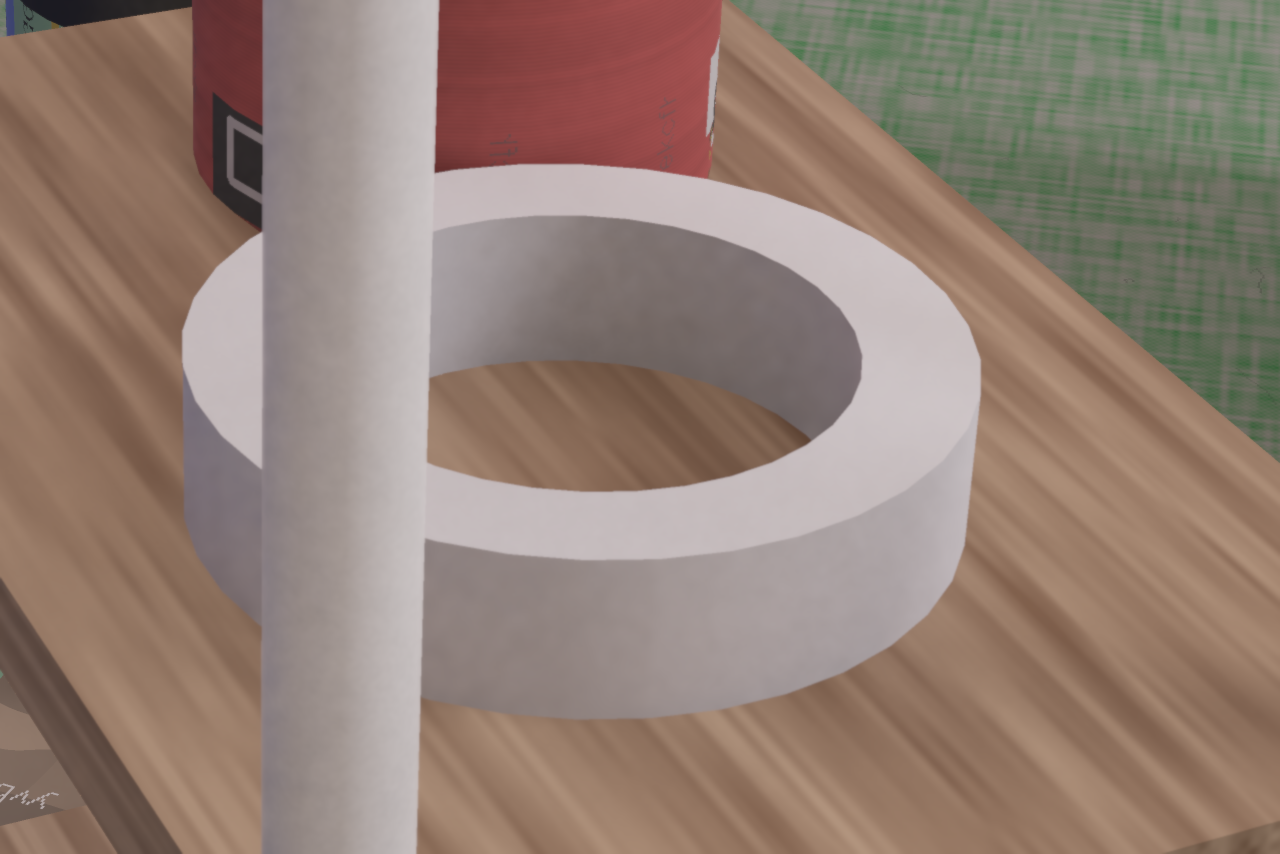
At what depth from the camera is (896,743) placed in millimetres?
510

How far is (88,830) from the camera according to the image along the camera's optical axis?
0.755m

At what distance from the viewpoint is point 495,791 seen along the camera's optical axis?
497mm

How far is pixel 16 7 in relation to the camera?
2.480ft

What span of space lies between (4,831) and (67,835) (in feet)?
0.039

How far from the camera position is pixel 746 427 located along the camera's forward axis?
577mm

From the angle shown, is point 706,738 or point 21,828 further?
point 21,828

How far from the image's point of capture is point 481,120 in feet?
1.926

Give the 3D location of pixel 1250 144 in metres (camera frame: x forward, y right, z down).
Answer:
(1.072, 0.163, -0.075)

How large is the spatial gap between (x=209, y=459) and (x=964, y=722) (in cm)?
10.4

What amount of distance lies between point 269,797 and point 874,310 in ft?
0.534

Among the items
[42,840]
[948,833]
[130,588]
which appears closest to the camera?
[948,833]

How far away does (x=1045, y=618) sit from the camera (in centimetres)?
53.7

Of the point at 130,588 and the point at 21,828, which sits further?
the point at 21,828

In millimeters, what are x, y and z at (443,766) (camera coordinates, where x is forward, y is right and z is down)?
(501, -24, 42)

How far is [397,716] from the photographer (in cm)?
41.6

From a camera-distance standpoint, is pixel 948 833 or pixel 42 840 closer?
pixel 948 833

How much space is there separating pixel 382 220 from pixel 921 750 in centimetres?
15.1

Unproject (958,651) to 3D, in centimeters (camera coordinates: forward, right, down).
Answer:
(52.9, 4.2, 3.0)

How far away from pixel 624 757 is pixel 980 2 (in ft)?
2.182

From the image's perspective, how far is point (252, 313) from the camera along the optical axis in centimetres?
54.9

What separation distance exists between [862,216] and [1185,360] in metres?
0.348

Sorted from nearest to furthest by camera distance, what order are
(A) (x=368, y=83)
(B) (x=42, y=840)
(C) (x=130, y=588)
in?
1. (A) (x=368, y=83)
2. (C) (x=130, y=588)
3. (B) (x=42, y=840)
